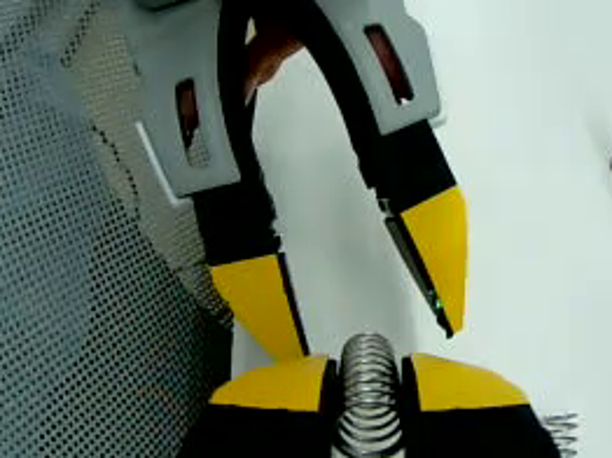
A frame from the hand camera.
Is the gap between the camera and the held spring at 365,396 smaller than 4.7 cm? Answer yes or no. no
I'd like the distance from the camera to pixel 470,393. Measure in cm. 9.0 cm
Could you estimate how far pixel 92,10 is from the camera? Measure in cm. 25.0 cm
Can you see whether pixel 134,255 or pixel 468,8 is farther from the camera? pixel 468,8
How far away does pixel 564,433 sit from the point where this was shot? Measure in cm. 18.9 cm
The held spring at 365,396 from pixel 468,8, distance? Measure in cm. 30.4 cm
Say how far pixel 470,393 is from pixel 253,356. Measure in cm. 16.5 cm
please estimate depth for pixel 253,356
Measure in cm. 24.2 cm
